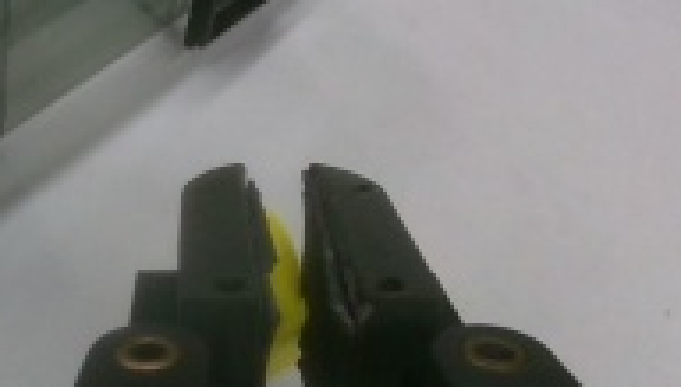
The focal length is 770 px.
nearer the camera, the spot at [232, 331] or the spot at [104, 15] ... The spot at [232, 331]
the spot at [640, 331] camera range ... 17 cm
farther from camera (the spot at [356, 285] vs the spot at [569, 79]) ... The spot at [569, 79]
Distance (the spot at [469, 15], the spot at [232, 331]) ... 14 cm
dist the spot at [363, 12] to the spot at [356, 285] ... 12 cm
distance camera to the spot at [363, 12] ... 19 cm
